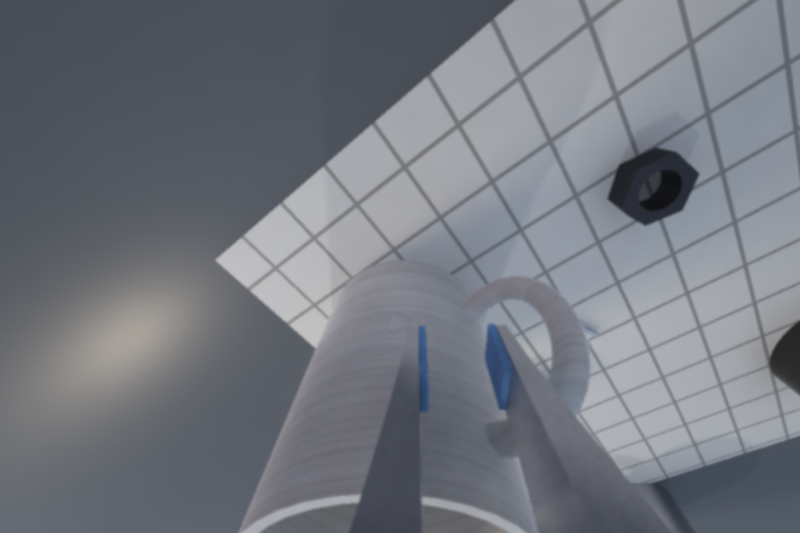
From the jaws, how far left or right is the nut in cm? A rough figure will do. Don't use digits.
Right: ten centimetres

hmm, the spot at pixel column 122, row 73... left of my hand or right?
Left

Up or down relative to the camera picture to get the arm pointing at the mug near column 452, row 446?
Down

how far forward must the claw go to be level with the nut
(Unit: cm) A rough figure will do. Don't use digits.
Seven centimetres

